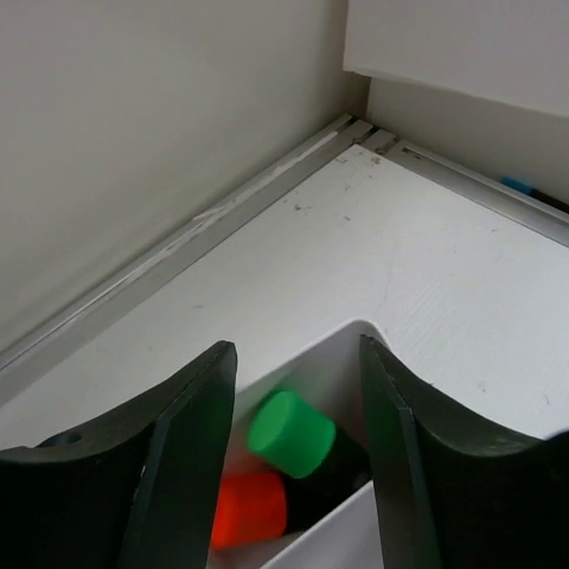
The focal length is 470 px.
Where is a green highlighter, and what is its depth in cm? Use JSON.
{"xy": [292, 435], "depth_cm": 16.5}
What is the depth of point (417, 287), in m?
0.363
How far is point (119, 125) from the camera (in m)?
0.311
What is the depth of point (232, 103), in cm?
38.4
